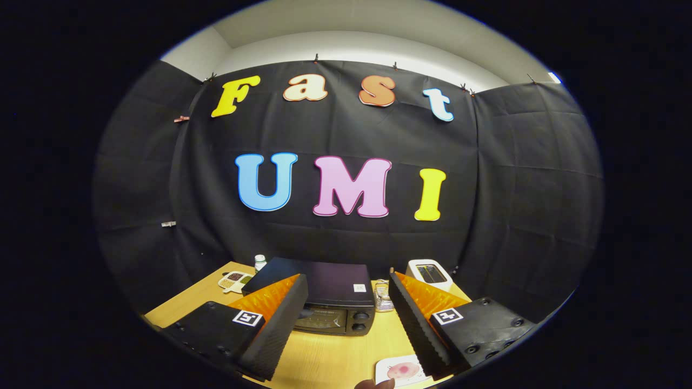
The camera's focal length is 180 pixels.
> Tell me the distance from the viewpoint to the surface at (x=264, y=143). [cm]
~78.6cm
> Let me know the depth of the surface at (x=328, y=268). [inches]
~20.5in
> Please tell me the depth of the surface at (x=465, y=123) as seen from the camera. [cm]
~87.6cm
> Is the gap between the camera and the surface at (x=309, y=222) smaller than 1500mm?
yes
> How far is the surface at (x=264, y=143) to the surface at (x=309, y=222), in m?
~0.524m
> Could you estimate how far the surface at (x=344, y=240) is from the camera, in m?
~0.865m
